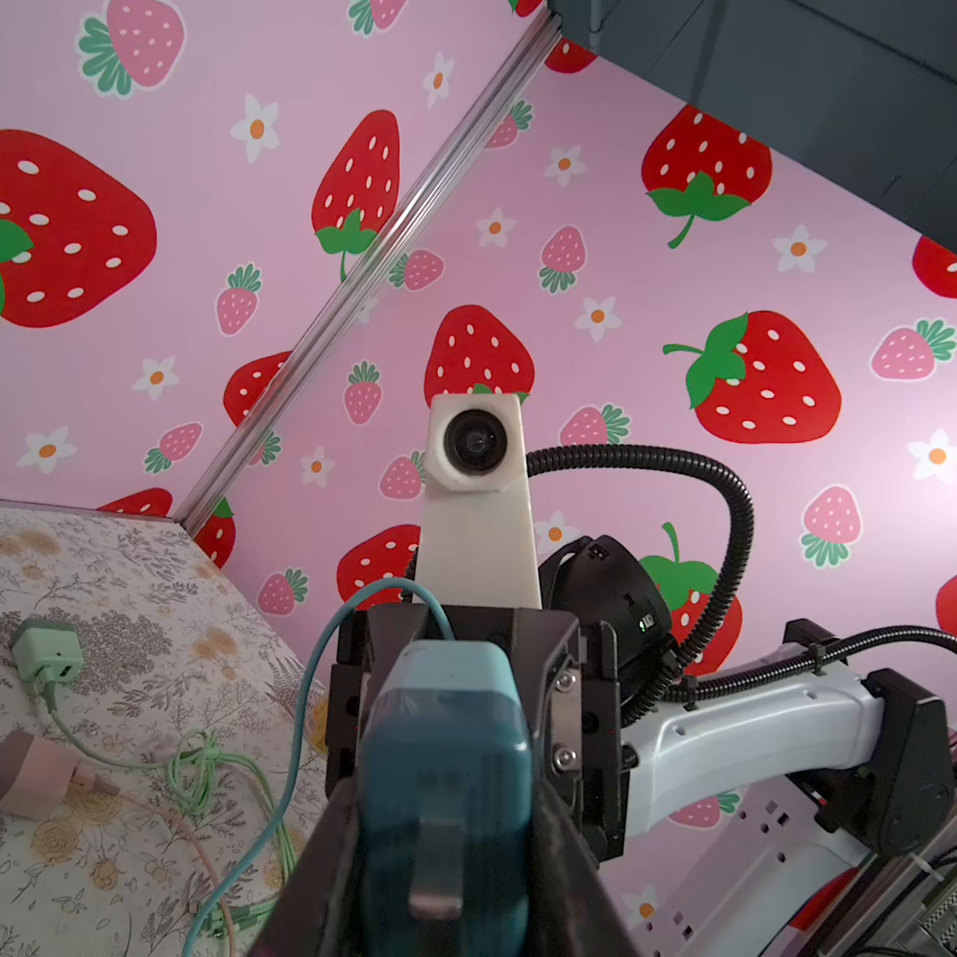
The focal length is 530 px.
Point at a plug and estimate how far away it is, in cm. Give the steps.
Position in the image: (45, 646)
Edges: (47, 620), (47, 684)
Size in pixels = 684 − 620 = 64 px
True size ≈ 5.4 cm
Distance from the camera = focal length × true size / size in pixels = 530 × 5.4 / 64 = 44.7 cm
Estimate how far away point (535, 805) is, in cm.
8.7
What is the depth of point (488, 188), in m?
0.826
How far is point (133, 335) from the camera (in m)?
0.629
